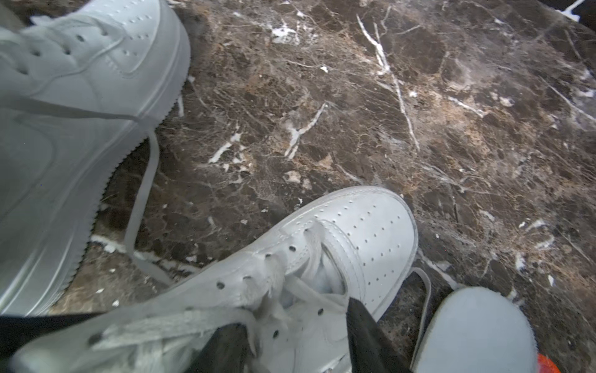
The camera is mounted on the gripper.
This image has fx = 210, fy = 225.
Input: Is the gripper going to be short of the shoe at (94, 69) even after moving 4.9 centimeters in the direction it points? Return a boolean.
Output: true
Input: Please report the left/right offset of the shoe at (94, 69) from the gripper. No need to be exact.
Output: 13 centimeters left
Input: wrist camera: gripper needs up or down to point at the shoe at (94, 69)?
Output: up
